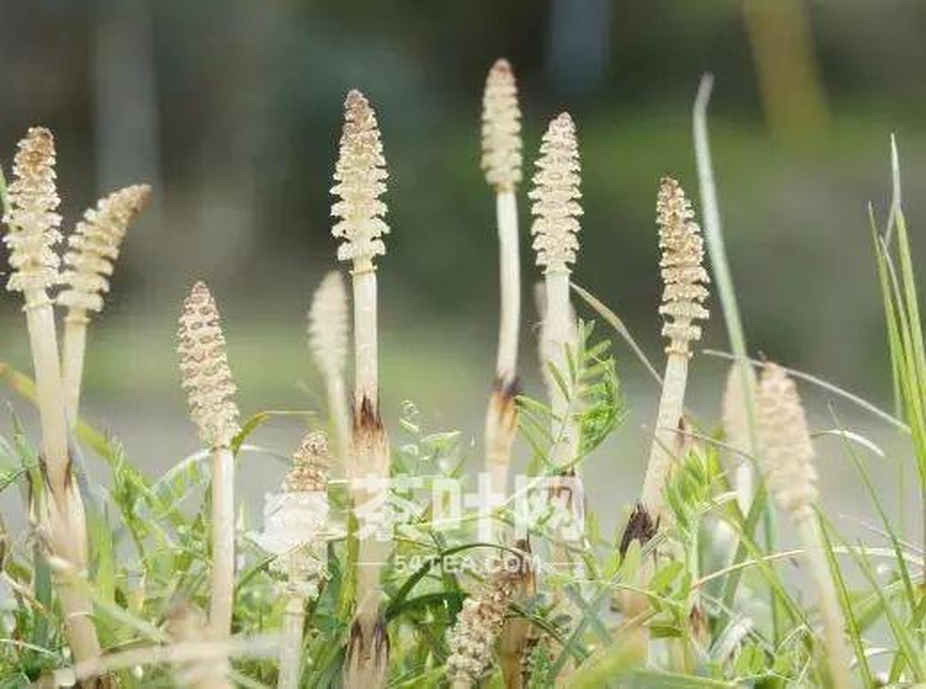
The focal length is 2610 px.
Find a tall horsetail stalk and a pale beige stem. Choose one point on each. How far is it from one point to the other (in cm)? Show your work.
Tall horsetail stalk: at (675, 383), depth ≈ 60.5 cm
Pale beige stem: at (61, 479), depth ≈ 59.2 cm
Difference in the image plane ≈ 14.2 cm
Depth difference = 60.5 − 59.2 = 1.3 cm
Distance = √(difference in the image plane² + depth difference²) = √(14.2² + 1.3²) = 14.3 cm
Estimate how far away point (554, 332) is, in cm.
65.6
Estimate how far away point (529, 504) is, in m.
0.630
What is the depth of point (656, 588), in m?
0.604
